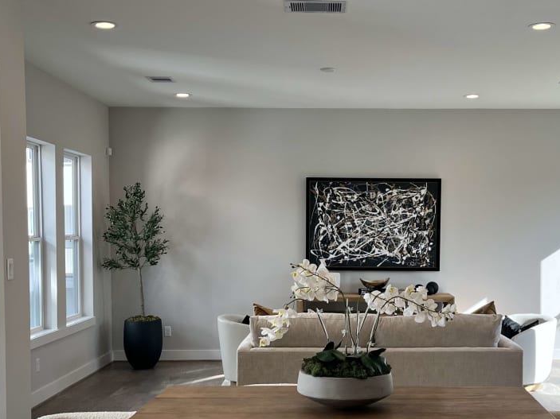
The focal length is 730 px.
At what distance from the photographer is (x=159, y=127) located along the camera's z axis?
773 centimetres

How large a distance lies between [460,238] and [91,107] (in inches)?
152

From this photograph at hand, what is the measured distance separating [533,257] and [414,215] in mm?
1307

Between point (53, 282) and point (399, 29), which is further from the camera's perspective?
point (53, 282)

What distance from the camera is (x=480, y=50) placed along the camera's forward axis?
16.7ft

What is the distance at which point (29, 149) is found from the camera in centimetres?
617

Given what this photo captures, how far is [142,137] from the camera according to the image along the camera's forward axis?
7.74 metres

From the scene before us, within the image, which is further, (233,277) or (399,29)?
(233,277)

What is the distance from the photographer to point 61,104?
255 inches

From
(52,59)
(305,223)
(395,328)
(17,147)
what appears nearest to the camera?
(17,147)

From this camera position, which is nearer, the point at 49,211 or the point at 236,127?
the point at 49,211

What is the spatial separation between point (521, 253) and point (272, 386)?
4.97 m

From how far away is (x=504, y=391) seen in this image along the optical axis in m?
2.88

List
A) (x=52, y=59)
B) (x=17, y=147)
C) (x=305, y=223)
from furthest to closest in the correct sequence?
(x=305, y=223) → (x=52, y=59) → (x=17, y=147)

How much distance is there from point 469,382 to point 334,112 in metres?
3.93

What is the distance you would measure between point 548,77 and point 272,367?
3412 millimetres

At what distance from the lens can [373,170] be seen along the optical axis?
7562 mm

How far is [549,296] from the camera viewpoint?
7.32 m

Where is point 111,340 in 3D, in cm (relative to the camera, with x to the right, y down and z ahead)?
(-173, 136, 766)

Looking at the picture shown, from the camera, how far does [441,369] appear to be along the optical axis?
4.32 m

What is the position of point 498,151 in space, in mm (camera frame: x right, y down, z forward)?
(2252, -602, 7440)

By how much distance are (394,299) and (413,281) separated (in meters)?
4.95

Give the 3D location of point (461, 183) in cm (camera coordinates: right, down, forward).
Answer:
(188, -27, 746)
